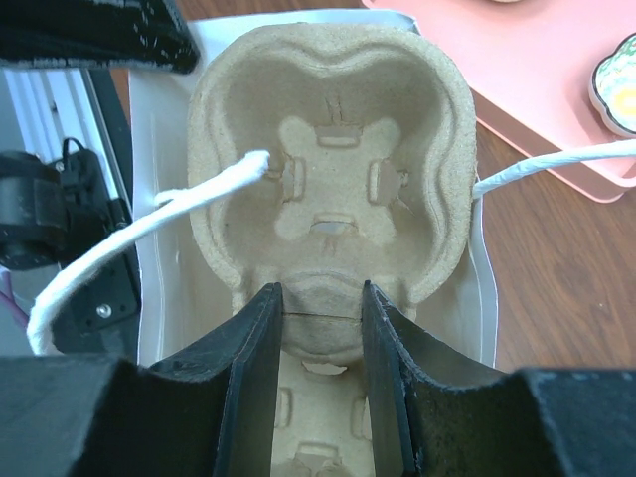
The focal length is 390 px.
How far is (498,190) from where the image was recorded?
1.309ft

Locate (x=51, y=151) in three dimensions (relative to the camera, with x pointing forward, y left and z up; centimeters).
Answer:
(45.4, 32.3, 10.9)

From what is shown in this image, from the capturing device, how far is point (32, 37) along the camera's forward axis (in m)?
0.121

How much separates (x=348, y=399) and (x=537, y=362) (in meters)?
0.275

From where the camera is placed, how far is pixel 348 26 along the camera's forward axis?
0.137m

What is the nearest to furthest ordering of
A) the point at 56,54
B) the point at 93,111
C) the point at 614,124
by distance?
the point at 56,54 < the point at 614,124 < the point at 93,111

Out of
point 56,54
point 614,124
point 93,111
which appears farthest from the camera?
point 93,111

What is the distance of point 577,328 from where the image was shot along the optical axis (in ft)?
1.218

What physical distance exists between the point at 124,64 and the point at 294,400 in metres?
0.156

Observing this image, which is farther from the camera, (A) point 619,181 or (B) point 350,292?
(A) point 619,181

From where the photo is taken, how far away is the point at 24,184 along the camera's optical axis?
305mm

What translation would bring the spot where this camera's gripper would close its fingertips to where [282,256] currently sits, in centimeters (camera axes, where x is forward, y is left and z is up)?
(1.4, 1.7, 1.3)

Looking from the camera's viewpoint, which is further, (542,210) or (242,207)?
(542,210)

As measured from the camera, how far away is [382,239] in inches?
6.81

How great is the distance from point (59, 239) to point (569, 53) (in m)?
0.520

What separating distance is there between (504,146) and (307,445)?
0.357 meters

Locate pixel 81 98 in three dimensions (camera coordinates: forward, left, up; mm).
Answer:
(462, 292, 174)

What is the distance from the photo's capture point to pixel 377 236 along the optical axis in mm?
176

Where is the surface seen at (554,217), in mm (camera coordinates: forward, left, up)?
(390, -229, 28)

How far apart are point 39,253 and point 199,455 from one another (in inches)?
13.26

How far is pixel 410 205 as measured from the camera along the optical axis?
6.17 inches

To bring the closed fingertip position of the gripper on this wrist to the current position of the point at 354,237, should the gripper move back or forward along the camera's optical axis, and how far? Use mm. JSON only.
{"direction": "forward", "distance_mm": 28}

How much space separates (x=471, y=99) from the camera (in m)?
0.133

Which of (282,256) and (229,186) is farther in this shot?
(282,256)

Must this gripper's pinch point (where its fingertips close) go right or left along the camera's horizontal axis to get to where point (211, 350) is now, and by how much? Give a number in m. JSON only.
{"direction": "left", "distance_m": 0.024}

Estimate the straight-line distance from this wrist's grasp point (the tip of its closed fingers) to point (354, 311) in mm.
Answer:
14

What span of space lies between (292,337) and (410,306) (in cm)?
4.6
